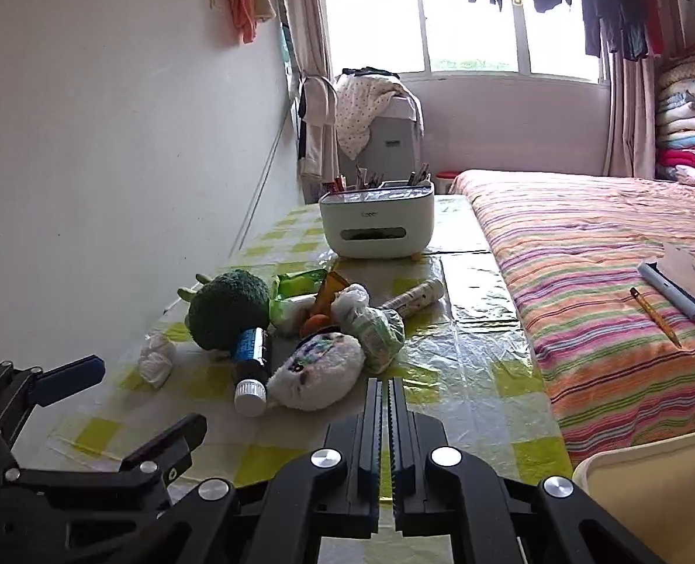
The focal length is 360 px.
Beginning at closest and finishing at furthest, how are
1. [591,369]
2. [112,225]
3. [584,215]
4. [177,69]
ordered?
1. [591,369]
2. [112,225]
3. [584,215]
4. [177,69]

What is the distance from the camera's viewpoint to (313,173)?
5.917 feet

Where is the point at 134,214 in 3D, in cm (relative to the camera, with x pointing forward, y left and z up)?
(73.6, 50.9, 16.3)

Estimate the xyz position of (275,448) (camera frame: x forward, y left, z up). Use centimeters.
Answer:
(28.4, 6.5, -14.3)

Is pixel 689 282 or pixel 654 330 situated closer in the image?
pixel 654 330

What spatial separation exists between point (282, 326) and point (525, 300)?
13.57 inches

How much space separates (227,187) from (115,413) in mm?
935

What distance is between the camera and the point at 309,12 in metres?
1.457

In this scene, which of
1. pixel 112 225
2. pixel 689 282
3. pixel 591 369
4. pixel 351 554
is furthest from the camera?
pixel 112 225

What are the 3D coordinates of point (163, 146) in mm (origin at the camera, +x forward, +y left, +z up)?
(818, 495, 359)

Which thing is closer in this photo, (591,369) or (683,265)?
(591,369)

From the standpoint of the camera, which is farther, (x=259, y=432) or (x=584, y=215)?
(x=584, y=215)

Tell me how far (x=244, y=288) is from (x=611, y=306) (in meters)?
0.477

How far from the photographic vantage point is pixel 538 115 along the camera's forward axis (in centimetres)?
227.7

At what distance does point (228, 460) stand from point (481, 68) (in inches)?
115.12

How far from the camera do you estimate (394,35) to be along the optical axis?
89.46 inches

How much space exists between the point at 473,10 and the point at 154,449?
10.122 feet

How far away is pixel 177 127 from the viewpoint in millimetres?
863

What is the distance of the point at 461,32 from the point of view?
2177 millimetres

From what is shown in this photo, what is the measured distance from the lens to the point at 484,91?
90.97 inches

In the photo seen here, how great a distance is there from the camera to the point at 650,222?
0.679 metres

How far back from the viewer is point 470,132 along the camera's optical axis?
8.088 feet

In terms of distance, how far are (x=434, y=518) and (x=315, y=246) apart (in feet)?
2.382
